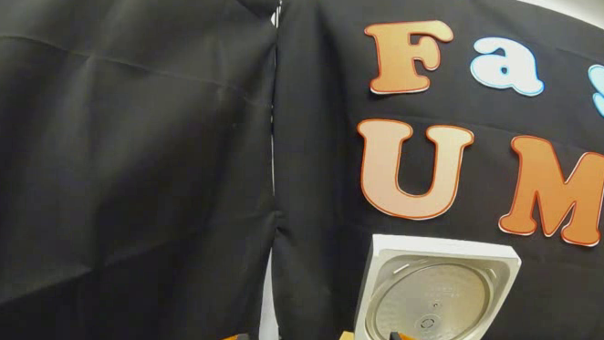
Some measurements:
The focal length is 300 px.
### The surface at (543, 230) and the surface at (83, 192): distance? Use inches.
41.0

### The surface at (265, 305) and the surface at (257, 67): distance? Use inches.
38.6

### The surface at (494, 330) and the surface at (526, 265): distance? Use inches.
9.9

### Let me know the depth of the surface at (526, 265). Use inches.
23.6

